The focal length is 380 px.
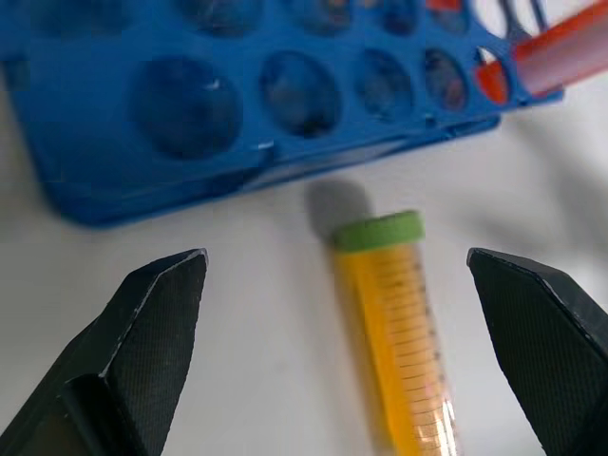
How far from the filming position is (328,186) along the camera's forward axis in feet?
0.555

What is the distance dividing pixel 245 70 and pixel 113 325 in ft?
0.252

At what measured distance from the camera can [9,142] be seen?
113 mm

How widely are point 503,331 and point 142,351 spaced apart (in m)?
0.077

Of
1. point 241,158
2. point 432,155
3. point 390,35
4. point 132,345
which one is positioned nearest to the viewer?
point 132,345

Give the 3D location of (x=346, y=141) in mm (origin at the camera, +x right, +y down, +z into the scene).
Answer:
(13, -28, 119)

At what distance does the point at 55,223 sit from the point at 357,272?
0.106m

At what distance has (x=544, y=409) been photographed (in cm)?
7.1

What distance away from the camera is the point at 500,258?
88mm

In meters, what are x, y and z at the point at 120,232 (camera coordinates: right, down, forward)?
(-0.061, 0.001, 0.124)

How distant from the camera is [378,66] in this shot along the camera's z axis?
0.438 ft

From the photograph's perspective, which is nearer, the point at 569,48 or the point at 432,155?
the point at 569,48

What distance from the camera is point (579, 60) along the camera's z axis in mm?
152

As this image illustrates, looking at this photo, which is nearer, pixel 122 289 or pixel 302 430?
pixel 122 289

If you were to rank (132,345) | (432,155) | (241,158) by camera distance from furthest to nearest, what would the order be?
1. (432,155)
2. (241,158)
3. (132,345)

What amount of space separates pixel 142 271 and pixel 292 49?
0.265ft

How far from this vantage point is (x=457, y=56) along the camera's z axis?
15.6 centimetres

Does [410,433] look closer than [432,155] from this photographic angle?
Yes

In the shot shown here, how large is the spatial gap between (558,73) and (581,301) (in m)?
0.135

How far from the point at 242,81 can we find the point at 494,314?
9.0 centimetres

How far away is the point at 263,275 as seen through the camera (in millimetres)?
148

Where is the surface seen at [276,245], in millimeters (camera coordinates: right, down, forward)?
(-11, 7, 153)

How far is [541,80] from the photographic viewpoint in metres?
0.163
